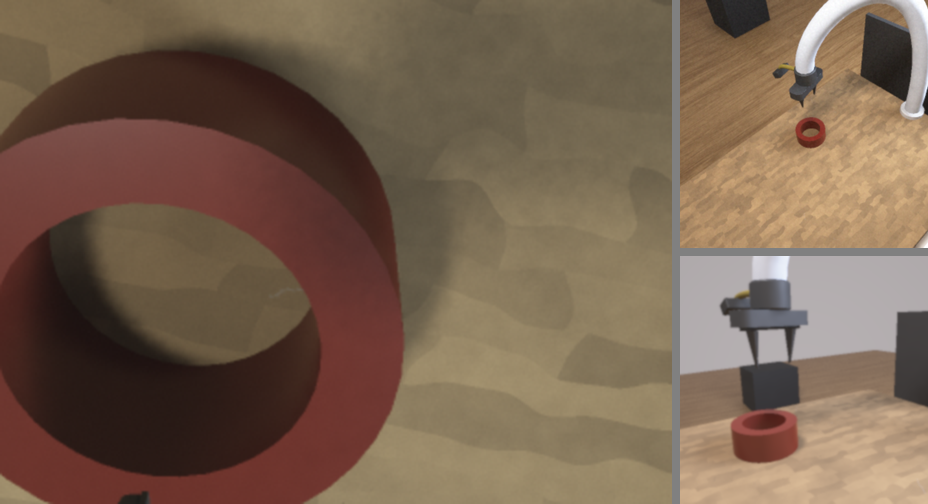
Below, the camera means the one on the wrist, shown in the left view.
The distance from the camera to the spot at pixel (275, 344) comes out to 0.278 metres.
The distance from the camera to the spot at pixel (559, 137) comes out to 0.247 metres.
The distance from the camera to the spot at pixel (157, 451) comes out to 0.248 metres.
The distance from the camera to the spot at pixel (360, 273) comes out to 0.212 metres.
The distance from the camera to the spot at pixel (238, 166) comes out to 0.200 metres.
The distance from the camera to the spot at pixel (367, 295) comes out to 0.214 metres.
